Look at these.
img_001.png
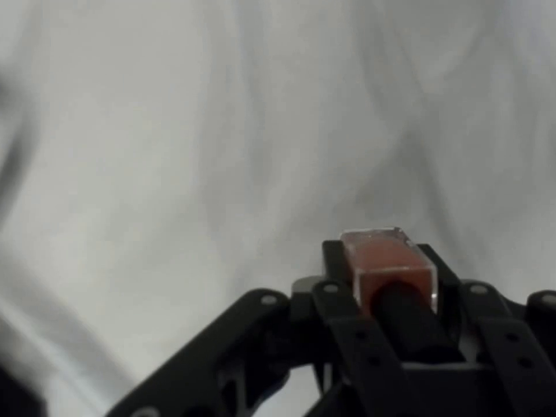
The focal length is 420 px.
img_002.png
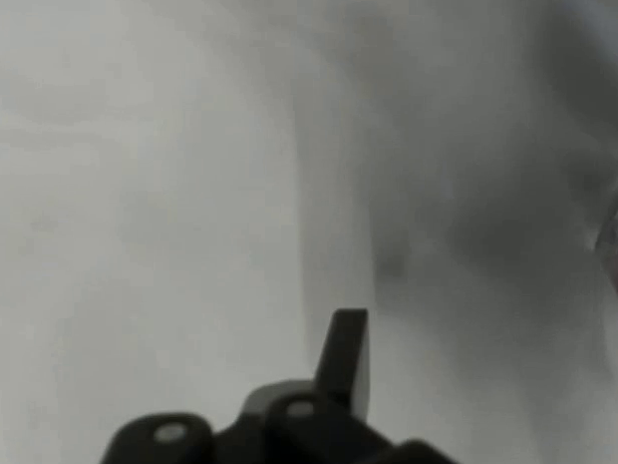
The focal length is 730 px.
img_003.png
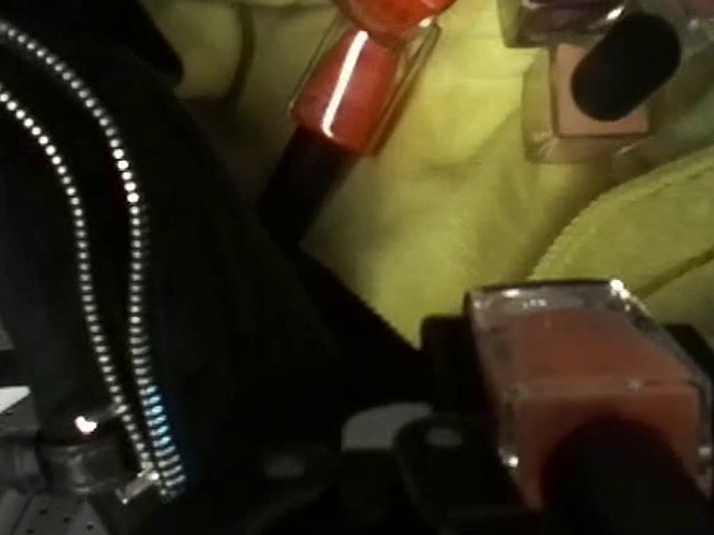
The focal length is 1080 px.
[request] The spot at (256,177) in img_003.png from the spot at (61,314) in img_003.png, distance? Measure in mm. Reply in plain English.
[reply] Looks like 117 mm.
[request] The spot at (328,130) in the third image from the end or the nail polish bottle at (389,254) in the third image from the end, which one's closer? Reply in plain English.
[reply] The nail polish bottle at (389,254) in the third image from the end is closest.
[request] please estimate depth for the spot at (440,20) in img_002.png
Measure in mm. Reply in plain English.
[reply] 169 mm or so.
